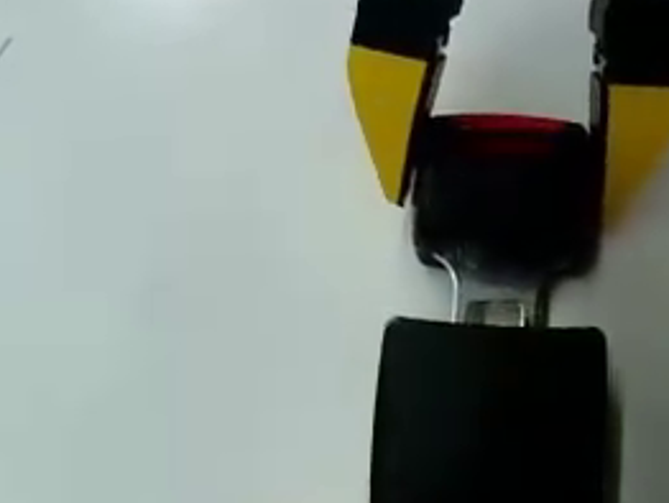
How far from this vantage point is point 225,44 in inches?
9.20

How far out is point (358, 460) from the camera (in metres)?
0.133

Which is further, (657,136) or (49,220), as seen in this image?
(49,220)

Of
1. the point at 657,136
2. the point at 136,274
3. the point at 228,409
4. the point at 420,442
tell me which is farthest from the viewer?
the point at 136,274

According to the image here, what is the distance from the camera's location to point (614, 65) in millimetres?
116

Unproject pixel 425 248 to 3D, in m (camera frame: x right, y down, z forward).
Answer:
(0.025, -0.001, 0.147)

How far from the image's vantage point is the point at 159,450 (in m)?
0.148

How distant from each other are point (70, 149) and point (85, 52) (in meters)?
0.079

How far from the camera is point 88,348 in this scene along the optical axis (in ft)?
0.562

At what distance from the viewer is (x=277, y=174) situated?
18.6 centimetres

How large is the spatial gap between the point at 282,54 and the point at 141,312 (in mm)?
119

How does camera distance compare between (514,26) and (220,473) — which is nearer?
(220,473)

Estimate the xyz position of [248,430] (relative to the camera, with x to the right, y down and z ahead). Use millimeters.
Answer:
(-25, 49, 144)

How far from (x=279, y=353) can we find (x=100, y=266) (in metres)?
0.082

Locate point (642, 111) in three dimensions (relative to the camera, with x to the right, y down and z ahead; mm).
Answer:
(76, -38, 119)

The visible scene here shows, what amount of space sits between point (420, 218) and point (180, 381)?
86mm

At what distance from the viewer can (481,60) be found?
19.3 cm

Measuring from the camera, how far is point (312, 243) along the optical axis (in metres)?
0.168

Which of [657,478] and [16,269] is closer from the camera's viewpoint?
[657,478]

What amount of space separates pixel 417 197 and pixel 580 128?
2.03 inches

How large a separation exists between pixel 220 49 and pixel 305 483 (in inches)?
7.33

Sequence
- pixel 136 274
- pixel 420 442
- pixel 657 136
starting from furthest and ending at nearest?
pixel 136 274 → pixel 657 136 → pixel 420 442

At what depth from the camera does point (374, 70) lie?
0.445 ft
